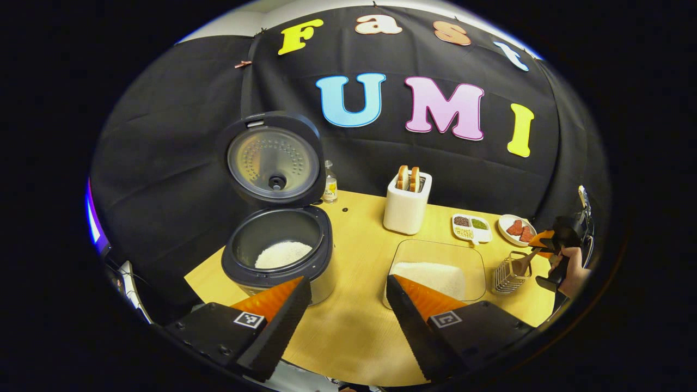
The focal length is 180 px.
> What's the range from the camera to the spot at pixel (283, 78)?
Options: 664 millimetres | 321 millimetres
664 millimetres
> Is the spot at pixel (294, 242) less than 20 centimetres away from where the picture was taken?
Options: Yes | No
No
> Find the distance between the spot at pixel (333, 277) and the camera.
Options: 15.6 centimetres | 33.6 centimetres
33.6 centimetres
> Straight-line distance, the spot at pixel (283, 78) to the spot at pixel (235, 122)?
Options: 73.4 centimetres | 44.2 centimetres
73.4 centimetres
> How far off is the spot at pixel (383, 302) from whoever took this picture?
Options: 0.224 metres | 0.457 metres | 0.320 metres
0.320 metres
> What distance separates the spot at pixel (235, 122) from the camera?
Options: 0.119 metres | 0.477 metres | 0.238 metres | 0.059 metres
0.238 metres
